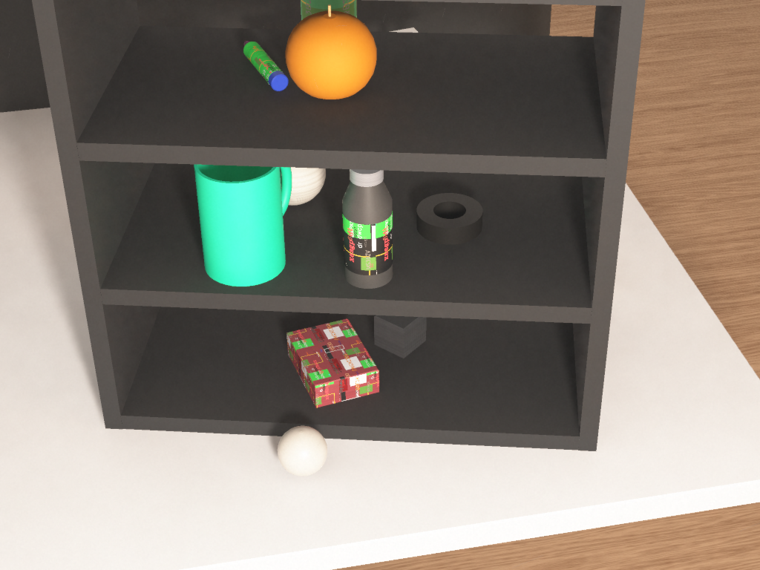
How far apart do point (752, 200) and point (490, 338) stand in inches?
64.24

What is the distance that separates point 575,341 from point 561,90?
29.6cm

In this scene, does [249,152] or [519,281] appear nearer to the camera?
[249,152]

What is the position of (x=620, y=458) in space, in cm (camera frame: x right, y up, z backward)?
(23.2, -16.8, -130.1)

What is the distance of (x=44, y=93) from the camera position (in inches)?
74.54

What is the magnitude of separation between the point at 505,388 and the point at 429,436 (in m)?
0.10

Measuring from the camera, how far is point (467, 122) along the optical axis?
1.18 m

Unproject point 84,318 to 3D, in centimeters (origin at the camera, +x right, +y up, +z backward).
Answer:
(-32.9, -3.7, -149.7)

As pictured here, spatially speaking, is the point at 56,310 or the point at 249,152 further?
the point at 56,310

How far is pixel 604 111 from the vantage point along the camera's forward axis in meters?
1.16

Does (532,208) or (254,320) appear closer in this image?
(532,208)

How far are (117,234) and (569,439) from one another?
0.48 m

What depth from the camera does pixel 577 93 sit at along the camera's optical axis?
1.22 meters

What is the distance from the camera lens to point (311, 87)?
1184 mm

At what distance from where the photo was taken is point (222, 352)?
1415 mm

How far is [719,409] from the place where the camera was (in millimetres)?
1358

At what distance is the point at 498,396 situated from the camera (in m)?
1.35
